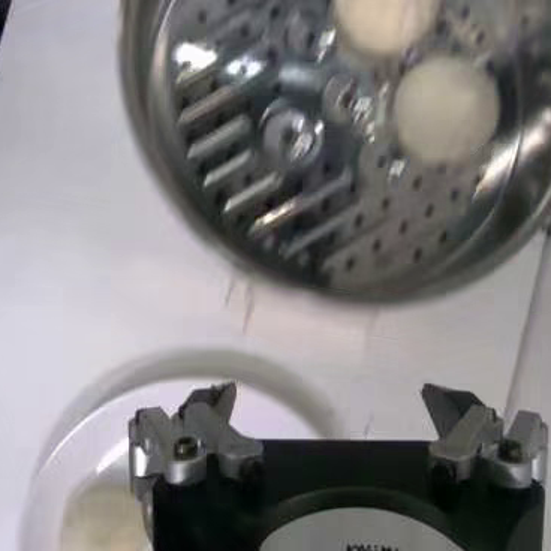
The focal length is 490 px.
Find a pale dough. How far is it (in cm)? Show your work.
Location: (446, 95)
Edges: (394, 110), (499, 110)
Span in the image = 499 - 394 = 105 px
Actual span: about 7.1 cm
Distance from the camera = focal length * actual span / span in the image = 490 * 7.1 / 105 = 33.1 cm
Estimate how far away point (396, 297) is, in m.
0.310
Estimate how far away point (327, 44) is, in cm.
36.0
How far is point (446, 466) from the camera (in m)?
0.149
